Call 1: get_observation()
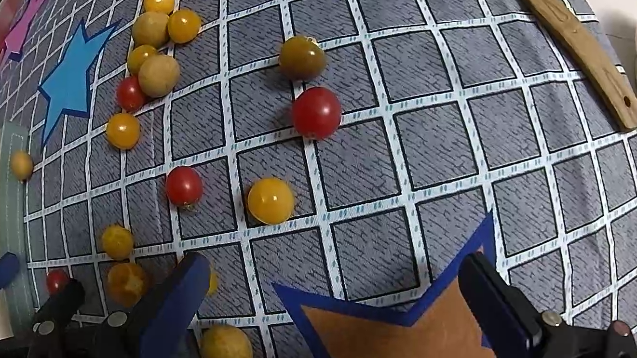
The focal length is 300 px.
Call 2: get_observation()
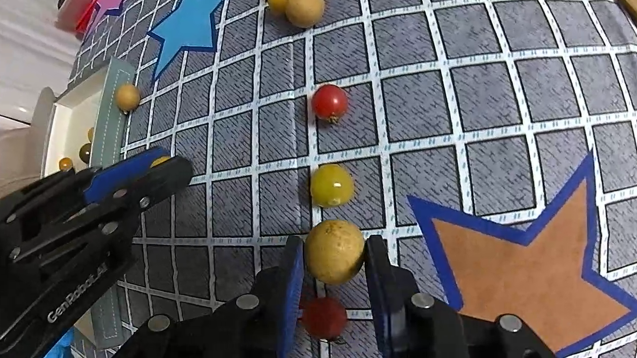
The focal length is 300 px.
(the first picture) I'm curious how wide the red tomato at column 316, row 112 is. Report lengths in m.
0.023 metres
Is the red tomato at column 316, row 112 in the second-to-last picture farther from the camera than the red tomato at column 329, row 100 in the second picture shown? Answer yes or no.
no
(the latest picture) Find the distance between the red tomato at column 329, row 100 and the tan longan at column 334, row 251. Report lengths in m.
0.078 metres
